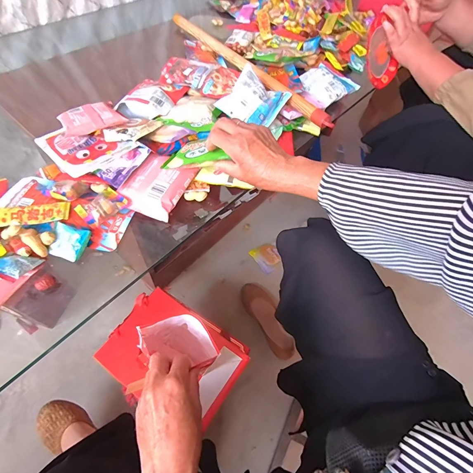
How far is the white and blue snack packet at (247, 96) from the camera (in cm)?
56.1
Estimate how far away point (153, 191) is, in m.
0.455
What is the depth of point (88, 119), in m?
0.511
